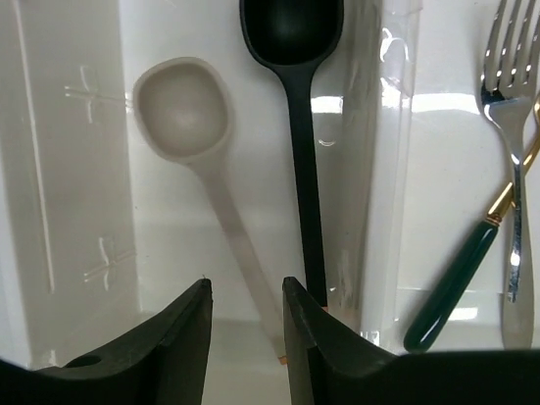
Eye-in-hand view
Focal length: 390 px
Suppose a detector swapped the horizontal pixel positions of the pale spoon at (180,106) and the black spoon at (308,175), with x growing rightward. Would the x-value it gives the pale spoon at (180,106) be too large or too small?
Options: too small | too large
too large
Pushing it away from the image centre, which direction does the pale spoon at (180,106) go: right or left?
Options: left | right
left
